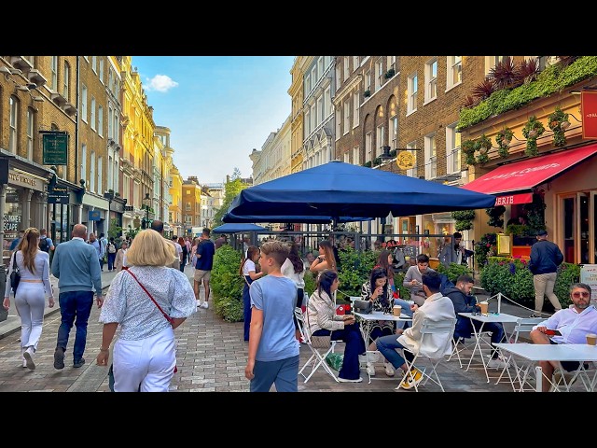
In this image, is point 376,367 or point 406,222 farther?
point 406,222

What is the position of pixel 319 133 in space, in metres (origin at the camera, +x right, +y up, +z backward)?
(1.59, 6.83, -42.44)

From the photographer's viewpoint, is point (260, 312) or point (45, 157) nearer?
point (260, 312)

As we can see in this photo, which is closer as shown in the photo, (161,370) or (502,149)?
(161,370)

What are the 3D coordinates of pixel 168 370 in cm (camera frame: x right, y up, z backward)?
(-89, -99, -381)

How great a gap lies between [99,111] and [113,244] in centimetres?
954

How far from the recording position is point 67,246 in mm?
7008

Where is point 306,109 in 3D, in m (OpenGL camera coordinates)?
(0.70, 10.05, -49.22)

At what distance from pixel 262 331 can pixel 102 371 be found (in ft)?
12.2

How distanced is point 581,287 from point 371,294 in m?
2.44

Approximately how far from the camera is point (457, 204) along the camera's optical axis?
26.9 ft

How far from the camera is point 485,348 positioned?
27.6ft

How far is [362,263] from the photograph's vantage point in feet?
29.2

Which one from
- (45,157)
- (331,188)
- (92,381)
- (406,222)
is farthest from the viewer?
(406,222)

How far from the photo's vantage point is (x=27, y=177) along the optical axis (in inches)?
730

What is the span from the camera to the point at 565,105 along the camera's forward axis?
12.0 m

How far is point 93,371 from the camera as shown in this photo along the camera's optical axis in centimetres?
688

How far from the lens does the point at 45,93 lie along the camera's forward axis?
2059 cm

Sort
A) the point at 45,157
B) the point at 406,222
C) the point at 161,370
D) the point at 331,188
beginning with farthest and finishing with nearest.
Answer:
the point at 406,222 → the point at 45,157 → the point at 331,188 → the point at 161,370

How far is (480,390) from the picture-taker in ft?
20.1

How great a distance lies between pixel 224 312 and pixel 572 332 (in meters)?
6.58

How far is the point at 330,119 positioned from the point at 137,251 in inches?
1430

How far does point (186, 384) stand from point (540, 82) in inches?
417
